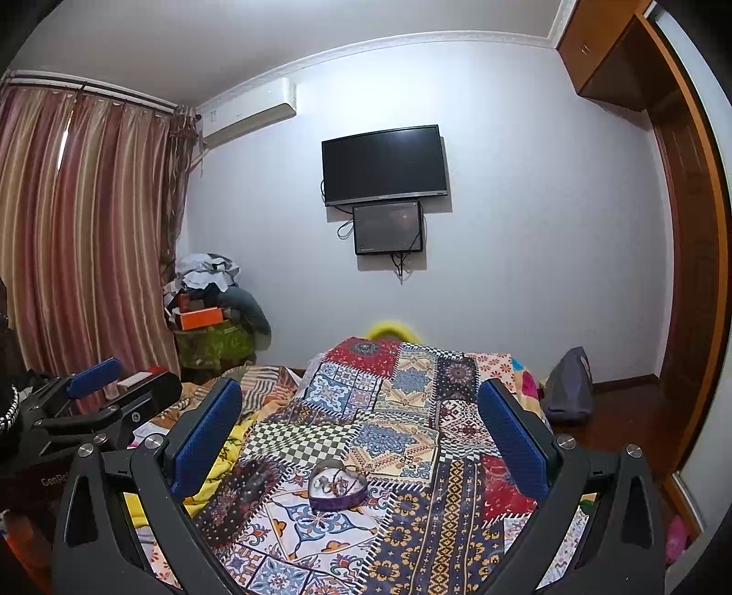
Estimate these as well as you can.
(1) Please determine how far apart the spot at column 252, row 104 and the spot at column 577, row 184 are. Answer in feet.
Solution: 7.4 feet.
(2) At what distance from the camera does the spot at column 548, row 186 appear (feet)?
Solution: 4.2 feet.
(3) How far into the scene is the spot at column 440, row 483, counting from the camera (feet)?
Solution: 1.3 feet.
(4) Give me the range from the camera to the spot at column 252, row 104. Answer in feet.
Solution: 5.3 feet.
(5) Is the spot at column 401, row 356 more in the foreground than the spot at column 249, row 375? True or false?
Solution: True.
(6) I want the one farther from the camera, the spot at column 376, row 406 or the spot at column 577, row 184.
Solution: The spot at column 577, row 184.
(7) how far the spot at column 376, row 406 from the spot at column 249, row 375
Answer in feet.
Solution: 2.5 feet.
